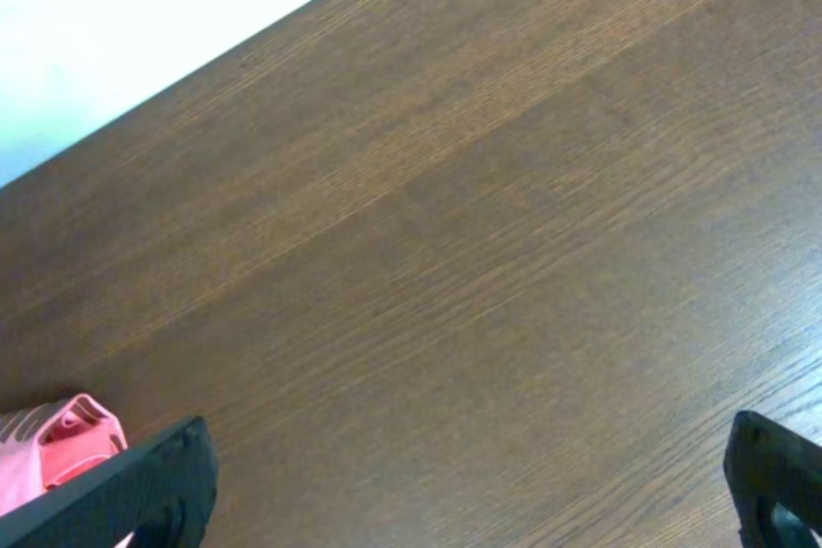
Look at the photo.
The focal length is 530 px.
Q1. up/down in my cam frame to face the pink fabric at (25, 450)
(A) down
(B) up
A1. A

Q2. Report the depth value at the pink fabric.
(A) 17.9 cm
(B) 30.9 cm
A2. B

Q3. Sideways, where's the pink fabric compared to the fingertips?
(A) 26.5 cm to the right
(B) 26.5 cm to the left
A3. B

